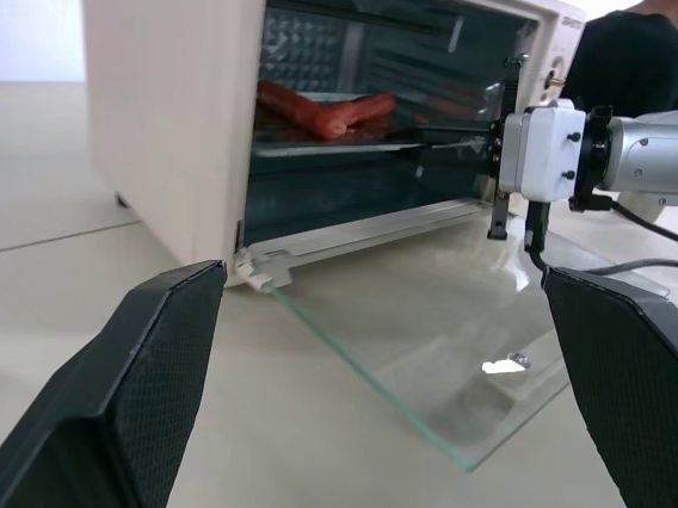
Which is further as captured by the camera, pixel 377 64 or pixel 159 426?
pixel 377 64

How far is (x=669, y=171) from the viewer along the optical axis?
27.2 cm

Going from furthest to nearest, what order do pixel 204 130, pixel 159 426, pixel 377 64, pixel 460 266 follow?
pixel 377 64 > pixel 460 266 > pixel 204 130 > pixel 159 426

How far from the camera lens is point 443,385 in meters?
0.241

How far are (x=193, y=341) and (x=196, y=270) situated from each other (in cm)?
1.4

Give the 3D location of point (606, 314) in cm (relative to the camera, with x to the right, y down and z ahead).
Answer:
(4.5, 1.0, 7.7)

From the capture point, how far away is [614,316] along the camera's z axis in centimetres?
7.5

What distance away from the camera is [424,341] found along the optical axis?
0.272 m

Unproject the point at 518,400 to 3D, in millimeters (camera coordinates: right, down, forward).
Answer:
(92, 75, 238)

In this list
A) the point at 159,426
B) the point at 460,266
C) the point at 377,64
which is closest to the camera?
the point at 159,426

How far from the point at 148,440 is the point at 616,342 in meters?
0.073

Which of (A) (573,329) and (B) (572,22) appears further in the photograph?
(B) (572,22)

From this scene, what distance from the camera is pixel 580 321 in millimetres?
85

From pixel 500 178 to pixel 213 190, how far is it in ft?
0.581

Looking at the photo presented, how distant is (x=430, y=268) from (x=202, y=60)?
0.210 meters

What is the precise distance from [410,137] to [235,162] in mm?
186

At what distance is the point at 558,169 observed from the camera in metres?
0.271

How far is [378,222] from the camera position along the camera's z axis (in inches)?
12.34

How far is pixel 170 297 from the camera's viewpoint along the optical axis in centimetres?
7.4

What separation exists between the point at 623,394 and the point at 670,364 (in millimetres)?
12

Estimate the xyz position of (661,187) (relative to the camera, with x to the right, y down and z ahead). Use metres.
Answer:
(0.197, -0.040, 0.278)

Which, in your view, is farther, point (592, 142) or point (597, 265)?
point (597, 265)

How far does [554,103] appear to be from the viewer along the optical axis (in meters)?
0.279
